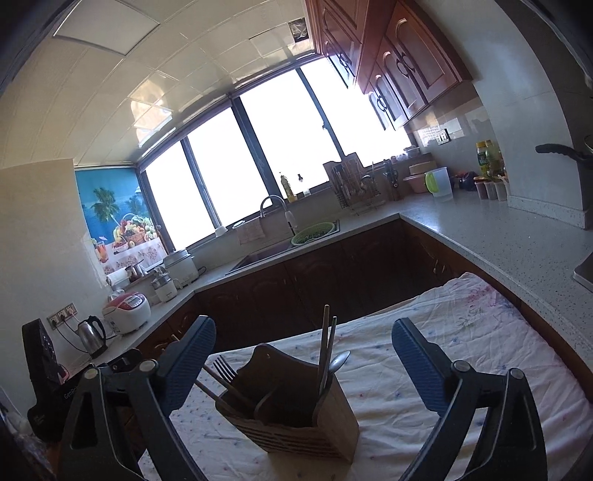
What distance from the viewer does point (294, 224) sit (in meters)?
1.61

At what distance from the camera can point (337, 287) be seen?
130.5cm

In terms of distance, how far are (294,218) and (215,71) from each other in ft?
4.29

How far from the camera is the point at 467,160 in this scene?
0.92 m

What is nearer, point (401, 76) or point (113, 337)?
point (401, 76)

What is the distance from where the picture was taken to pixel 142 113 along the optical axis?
1.17 meters

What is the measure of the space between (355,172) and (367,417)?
144.2 cm

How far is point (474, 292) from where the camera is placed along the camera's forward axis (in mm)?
363

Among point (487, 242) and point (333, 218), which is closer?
point (487, 242)

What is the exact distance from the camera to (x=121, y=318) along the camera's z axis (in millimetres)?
910

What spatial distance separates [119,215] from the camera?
1.55 metres

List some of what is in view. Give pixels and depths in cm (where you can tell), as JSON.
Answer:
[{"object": "metal spoon", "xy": [339, 361], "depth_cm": 19.7}, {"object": "white cloth", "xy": [383, 376], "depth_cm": 30.7}, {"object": "fork", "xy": [224, 368]}]

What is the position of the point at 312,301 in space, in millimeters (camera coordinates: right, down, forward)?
(71, 297, 1366)

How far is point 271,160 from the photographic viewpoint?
168.7cm

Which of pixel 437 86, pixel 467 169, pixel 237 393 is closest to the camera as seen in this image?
pixel 237 393

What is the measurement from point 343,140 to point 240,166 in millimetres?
855

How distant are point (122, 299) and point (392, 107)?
190.0cm

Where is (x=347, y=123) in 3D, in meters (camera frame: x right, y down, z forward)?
(0.348, -0.979, 1.500)
